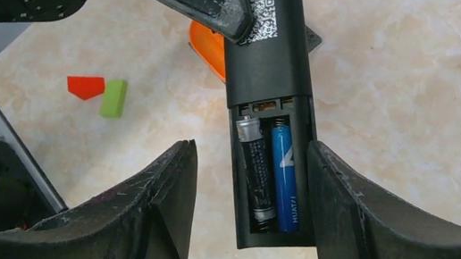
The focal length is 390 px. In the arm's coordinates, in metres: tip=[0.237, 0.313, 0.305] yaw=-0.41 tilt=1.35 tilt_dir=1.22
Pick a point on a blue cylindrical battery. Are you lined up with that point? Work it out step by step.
Blue cylindrical battery: at (287, 213)
Spot straight below the gripper: (256, 157)
Offset right in the image ≈ 0.010 m
Offset up in the image ≈ -0.022 m
Image right, in the arm's axes = (cos(yaw), sin(yaw)) = (cos(-0.41), sin(-0.41)) = (0.917, -0.399)
Image up, in the arm's axes = (-sin(yaw), cos(yaw)) = (0.399, 0.917)
Move = offset right · image right + offset up · image up = 0.010 · (0.917, -0.399) + (-0.022) · (0.399, 0.917) = (0.000, -0.024) m
New position = tip + move = (0.237, 0.313) + (0.000, -0.024) = (0.237, 0.289) m
Length of the move = √(0.000² + (-0.024)²) = 0.024 m
Lined up (within 0.02 m)? 0.024 ≥ 0.02, so no
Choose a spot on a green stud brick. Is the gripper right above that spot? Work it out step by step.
Green stud brick: at (113, 98)
Spot straight below the gripper: (256, 157)
Offset right in the image ≈ -0.256 m
Offset up in the image ≈ 0.179 m
Image right, in the arm's axes = (cos(yaw), sin(yaw)) = (cos(-0.41), sin(-0.41)) = (0.917, -0.399)
Image up, in the arm's axes = (-sin(yaw), cos(yaw)) = (0.399, 0.917)
Move = offset right · image right + offset up · image up = -0.256 · (0.917, -0.399) + 0.179 · (0.399, 0.917) = (-0.163, 0.266) m
New position = tip + move = (0.237, 0.313) + (-0.163, 0.266) = (0.074, 0.579) m
Length of the move = √((-0.163)² + 0.266²) = 0.312 m
Lined up (within 0.02 m)? 0.312 ≥ 0.02, so no
